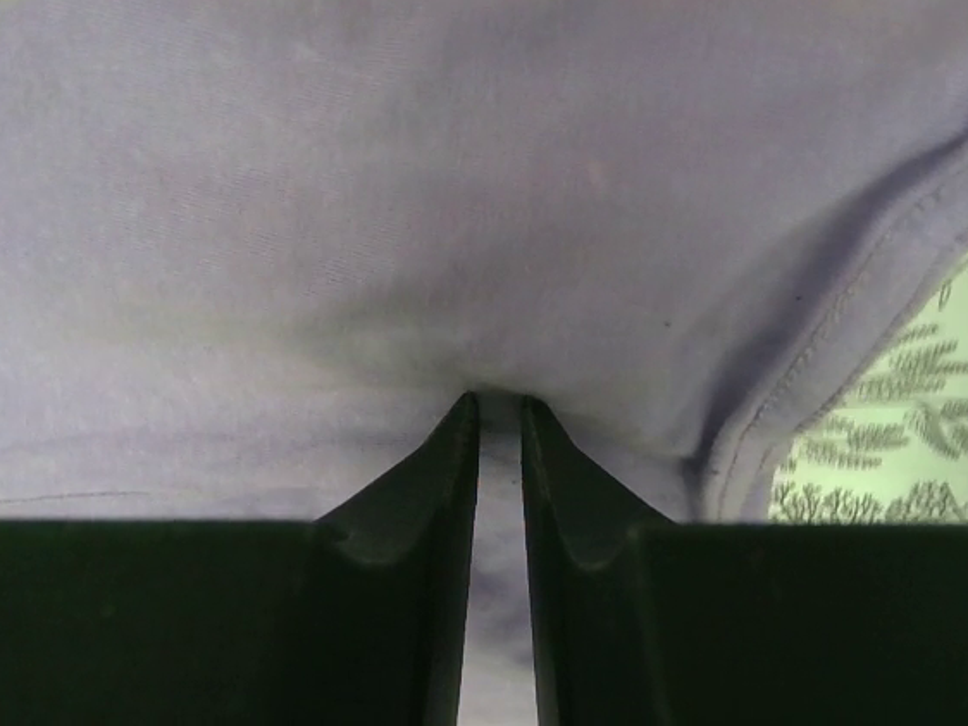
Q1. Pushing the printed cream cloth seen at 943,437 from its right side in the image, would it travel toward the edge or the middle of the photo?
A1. the middle

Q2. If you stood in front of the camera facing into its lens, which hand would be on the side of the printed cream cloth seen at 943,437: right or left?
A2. left

